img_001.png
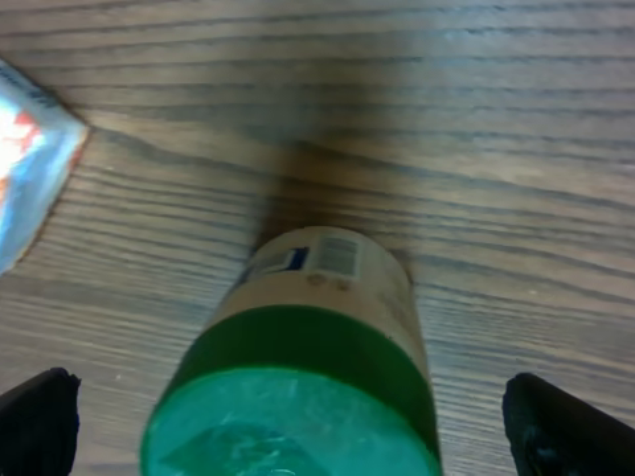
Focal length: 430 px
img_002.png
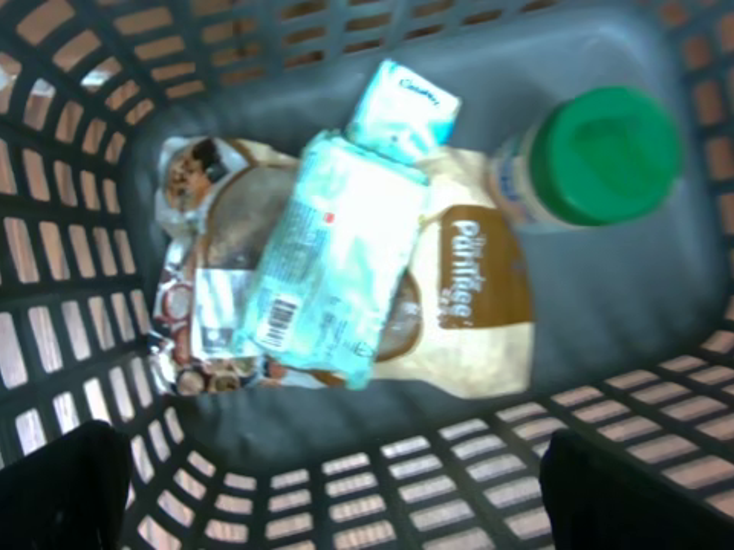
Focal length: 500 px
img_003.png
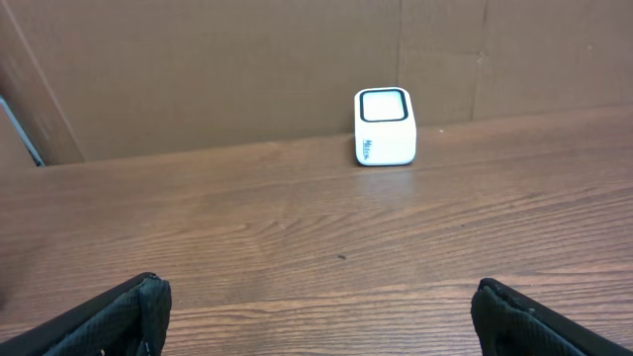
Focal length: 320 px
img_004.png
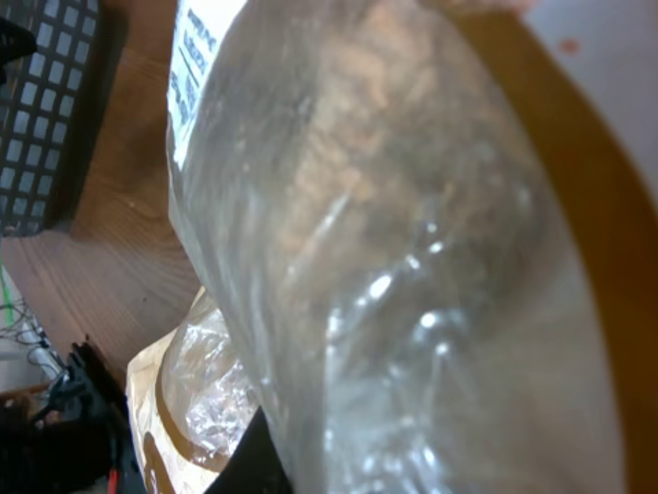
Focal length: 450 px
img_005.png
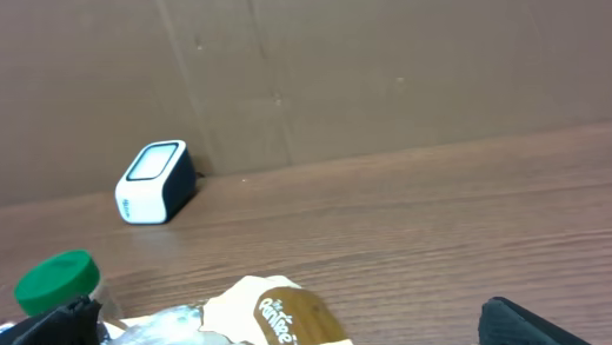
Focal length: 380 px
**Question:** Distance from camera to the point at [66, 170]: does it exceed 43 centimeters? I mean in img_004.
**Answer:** yes

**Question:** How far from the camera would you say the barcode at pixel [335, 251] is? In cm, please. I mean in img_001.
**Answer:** I'd estimate 13.4 centimeters.

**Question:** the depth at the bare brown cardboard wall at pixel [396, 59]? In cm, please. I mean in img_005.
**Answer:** The camera is 55.5 centimeters from the bare brown cardboard wall at pixel [396, 59].

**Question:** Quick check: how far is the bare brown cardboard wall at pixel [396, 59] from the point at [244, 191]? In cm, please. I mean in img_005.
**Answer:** About 30.4 centimeters, straight-line.

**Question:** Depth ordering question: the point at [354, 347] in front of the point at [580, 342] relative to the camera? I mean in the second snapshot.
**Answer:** yes

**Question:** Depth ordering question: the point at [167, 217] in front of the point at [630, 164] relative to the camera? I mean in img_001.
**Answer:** no

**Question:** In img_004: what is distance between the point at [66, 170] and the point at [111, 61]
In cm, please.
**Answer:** 16.5 centimeters

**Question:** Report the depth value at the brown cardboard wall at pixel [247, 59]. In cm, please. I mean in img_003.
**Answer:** Around 56.8 centimeters.

